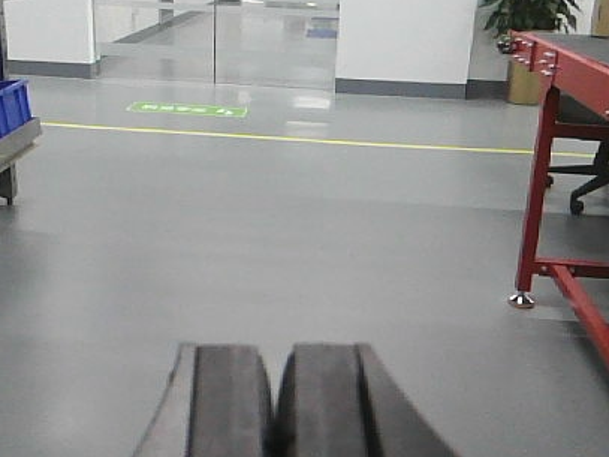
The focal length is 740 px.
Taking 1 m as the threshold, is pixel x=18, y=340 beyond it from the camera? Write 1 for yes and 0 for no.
1

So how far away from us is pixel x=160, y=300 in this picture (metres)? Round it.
2.2 m.

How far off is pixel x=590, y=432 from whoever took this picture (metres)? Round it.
1.7 m.

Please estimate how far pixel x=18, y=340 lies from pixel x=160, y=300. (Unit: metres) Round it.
0.4 m.

